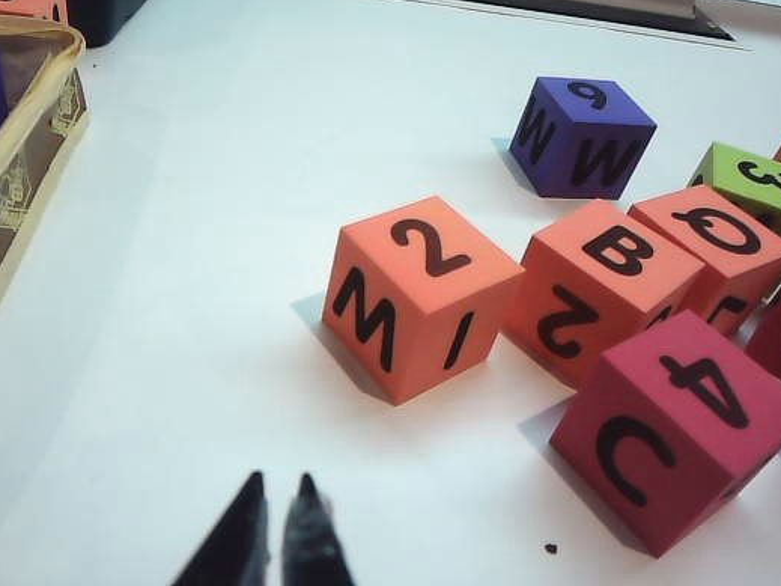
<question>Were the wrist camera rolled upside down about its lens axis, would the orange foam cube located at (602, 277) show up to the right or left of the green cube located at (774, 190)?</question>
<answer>right</answer>
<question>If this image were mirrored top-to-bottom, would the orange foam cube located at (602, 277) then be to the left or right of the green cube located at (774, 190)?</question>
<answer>left</answer>
